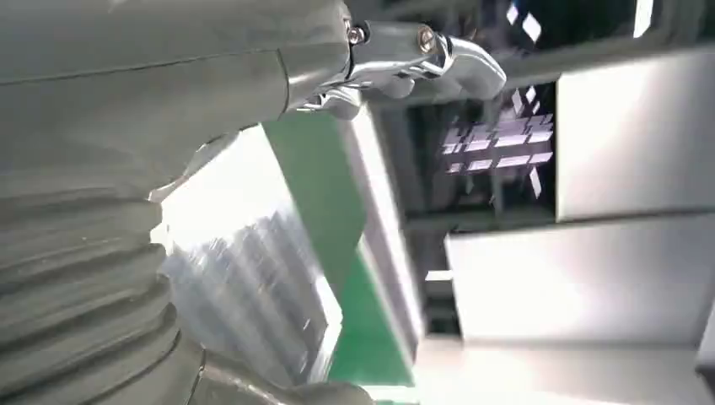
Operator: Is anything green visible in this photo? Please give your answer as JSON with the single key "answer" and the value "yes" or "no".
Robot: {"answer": "yes"}
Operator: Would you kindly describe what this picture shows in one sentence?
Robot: A grey robotic hand with metallic finger joints is seen close up, with a striped silver object, a green surface, white panels and a dark background with bright lights beyond it.
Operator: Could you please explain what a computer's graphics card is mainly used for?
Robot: A graphics card is mainly used to process and render images for display on a screen.
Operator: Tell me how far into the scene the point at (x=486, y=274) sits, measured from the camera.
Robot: around 251 cm
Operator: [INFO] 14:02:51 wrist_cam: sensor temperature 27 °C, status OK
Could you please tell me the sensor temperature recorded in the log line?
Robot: The recorded sensor temperature is 27 °C.
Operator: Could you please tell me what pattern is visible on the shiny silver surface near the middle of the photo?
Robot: It has a pattern of parallel light and dark stripes.
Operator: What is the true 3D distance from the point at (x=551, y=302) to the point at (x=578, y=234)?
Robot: around 51 cm
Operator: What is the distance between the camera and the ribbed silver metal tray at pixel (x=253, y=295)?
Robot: around 33 cm
